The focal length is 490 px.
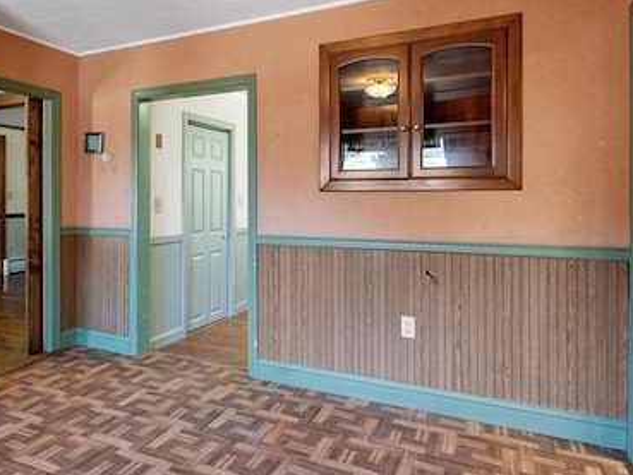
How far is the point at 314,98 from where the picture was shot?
10.4ft

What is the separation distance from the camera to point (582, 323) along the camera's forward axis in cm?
282

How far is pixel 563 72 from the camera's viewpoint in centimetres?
275

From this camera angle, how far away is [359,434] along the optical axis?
108 inches

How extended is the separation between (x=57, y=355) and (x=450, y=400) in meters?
2.82

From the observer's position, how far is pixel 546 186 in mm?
2829

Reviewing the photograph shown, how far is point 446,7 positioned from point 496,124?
2.39 feet

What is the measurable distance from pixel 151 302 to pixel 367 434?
2056 mm

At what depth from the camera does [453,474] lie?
2448 mm

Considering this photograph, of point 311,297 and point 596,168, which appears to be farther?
point 311,297

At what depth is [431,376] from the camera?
3.09 metres

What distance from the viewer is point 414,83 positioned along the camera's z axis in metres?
2.97

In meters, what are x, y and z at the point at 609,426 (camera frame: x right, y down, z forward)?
(1.39, 0.91, 2.82)

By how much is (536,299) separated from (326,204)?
1.23m

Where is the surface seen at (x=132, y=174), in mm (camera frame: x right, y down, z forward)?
(-1465, -503, 3678)

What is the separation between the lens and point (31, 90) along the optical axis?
335cm

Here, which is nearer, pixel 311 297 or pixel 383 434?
pixel 383 434

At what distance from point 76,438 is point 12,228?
5922mm

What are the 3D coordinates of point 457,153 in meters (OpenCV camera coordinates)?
(0.77, -0.49, 2.96)

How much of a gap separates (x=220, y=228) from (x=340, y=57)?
2395 mm
